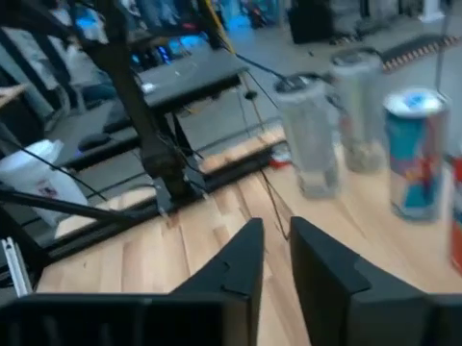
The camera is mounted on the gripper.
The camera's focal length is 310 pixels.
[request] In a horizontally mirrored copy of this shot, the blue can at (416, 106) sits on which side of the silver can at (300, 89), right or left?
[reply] Left
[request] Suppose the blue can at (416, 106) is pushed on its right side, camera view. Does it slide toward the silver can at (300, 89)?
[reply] Yes
